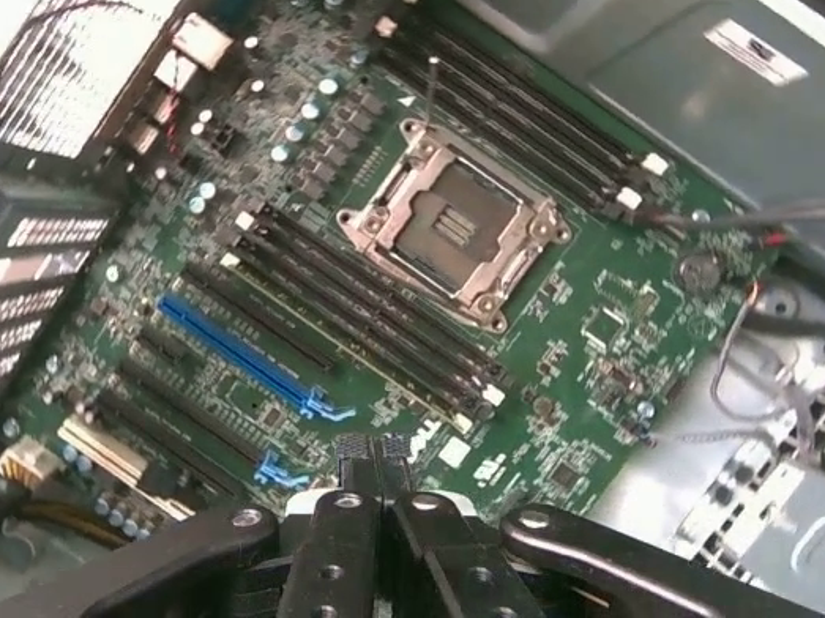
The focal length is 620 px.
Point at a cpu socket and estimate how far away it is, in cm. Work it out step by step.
Pixel: (451, 224)
Edges: (385, 180), (525, 273)
Span in pixels = √((525 - 385)² + (273 - 180)²) = 168 px
True span ≈ 8.4 cm
Depth = focal length · true span / span in pixels = 620 · 8.4 / 168 = 31.0 cm
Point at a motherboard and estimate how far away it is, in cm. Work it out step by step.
Pixel: (377, 235)
Edges: (131, 163), (609, 481)
Span in pixels = √((609 - 131)² + (481 - 163)²) = 574 px
True span ≈ 29.3 cm
Depth = focal length · true span / span in pixels = 620 · 29.3 / 574 = 31.6 cm
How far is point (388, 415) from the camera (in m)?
0.320
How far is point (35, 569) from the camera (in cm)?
27.9
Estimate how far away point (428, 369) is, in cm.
31.4
